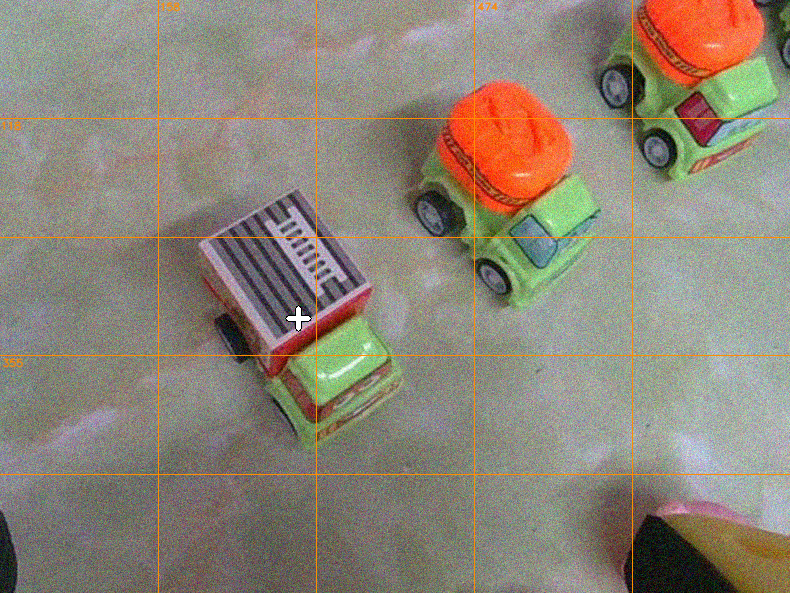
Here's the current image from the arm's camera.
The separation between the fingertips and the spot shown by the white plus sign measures 51 mm.
